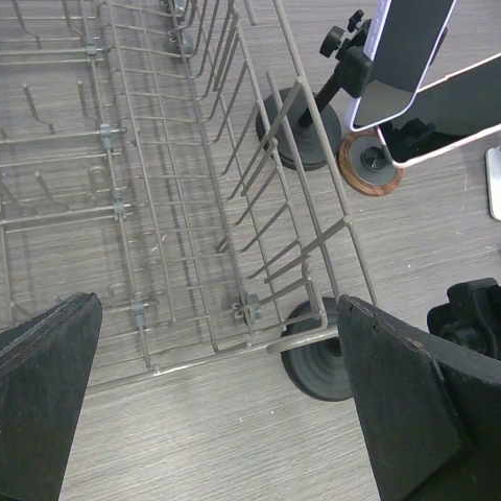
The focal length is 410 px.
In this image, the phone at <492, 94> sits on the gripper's right.
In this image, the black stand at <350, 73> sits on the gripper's right.
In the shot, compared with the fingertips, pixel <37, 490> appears lower.
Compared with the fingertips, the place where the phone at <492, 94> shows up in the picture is higher.
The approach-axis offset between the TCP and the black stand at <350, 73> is 24 centimeters.
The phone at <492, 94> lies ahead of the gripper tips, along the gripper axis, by 31 centimeters.
